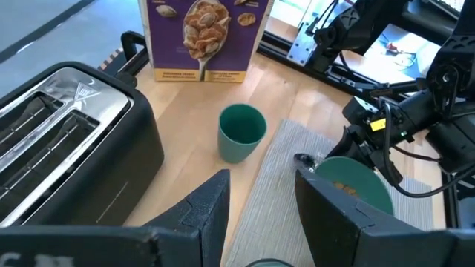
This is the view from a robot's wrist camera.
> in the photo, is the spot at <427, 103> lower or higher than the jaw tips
Higher
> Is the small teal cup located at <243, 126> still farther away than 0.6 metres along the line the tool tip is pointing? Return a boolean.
False
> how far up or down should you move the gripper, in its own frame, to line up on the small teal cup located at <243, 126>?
0.077 metres down
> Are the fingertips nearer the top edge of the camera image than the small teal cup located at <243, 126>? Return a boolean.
False
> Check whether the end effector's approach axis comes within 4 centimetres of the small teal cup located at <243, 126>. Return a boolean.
False
